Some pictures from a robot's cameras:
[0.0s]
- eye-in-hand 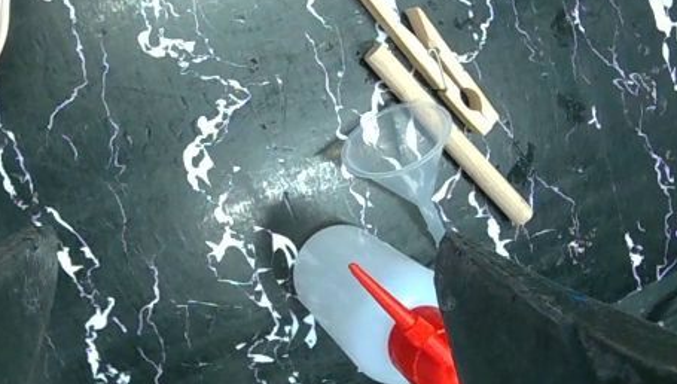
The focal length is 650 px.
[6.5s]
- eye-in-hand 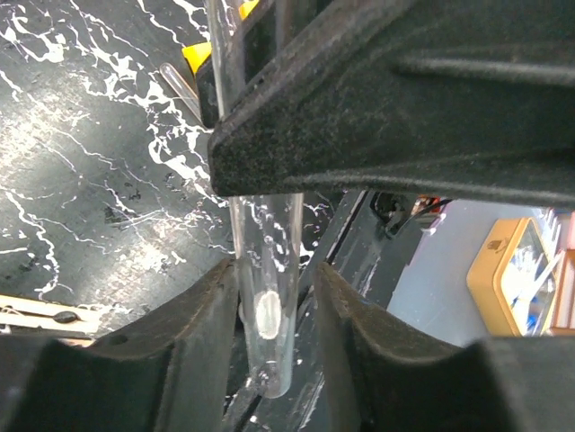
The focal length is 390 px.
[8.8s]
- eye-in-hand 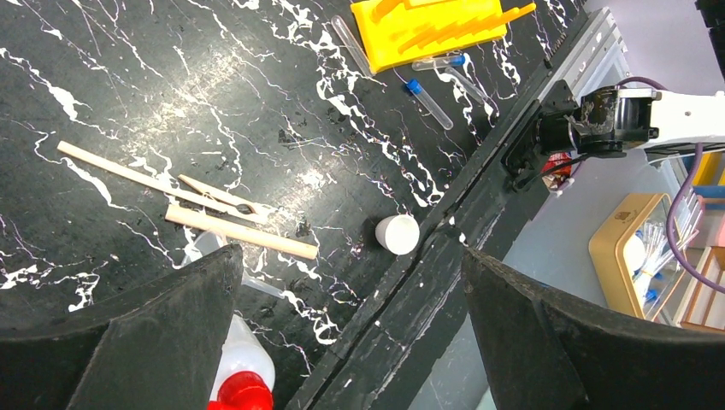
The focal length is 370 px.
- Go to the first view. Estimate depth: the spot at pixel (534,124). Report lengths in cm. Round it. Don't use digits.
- forty-four centimetres
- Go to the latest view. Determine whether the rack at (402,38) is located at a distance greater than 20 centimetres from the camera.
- yes
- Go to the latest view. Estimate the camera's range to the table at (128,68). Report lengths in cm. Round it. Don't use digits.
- thirty-two centimetres
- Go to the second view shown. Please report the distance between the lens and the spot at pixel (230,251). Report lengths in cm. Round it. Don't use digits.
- thirty-nine centimetres
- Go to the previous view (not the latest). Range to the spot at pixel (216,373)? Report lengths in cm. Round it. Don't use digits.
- ten centimetres
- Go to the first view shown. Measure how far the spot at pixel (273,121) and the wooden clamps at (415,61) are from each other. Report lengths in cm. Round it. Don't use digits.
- nine centimetres
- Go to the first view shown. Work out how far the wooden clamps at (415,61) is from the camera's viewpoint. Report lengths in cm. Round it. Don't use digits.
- thirty-nine centimetres
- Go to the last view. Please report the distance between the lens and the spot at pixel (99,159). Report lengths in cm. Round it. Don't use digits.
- thirty centimetres
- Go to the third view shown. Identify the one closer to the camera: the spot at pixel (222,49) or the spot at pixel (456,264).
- the spot at pixel (222,49)
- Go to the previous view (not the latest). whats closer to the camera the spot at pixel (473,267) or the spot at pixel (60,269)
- the spot at pixel (60,269)
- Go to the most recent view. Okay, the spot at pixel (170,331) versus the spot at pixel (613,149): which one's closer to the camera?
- the spot at pixel (170,331)
